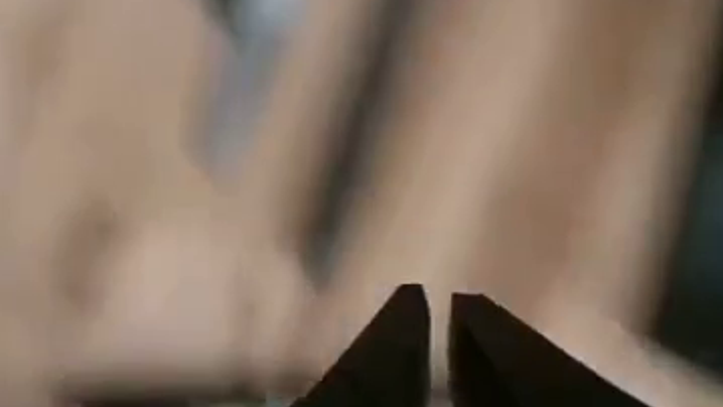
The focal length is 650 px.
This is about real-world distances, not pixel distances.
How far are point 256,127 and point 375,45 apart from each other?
0.043 meters

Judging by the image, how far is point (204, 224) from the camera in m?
0.197

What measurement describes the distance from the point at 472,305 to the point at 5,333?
0.155 m

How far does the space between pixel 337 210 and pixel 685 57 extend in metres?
0.128

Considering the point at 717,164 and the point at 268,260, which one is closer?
the point at 268,260

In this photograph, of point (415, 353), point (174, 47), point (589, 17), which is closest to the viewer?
point (415, 353)

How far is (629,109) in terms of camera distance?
0.707 feet

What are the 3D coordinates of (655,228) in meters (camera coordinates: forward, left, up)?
(0.224, -0.103, -0.009)

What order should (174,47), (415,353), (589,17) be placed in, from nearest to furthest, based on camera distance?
(415,353)
(174,47)
(589,17)

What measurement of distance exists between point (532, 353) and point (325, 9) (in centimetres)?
14.1

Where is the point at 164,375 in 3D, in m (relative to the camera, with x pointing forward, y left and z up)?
(0.202, 0.060, -0.053)

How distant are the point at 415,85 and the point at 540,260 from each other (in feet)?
0.238

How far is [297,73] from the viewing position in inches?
7.66

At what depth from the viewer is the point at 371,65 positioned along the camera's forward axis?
0.198 metres

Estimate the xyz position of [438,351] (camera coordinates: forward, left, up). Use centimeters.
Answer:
(21.6, -2.6, -4.9)

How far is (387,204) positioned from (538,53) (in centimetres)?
6.8

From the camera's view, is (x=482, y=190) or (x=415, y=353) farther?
(x=482, y=190)

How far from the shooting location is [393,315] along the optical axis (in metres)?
0.092

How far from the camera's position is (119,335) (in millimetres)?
197

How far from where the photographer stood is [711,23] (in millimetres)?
216

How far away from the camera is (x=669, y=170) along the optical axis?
0.727ft

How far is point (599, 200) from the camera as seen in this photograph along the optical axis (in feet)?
0.717
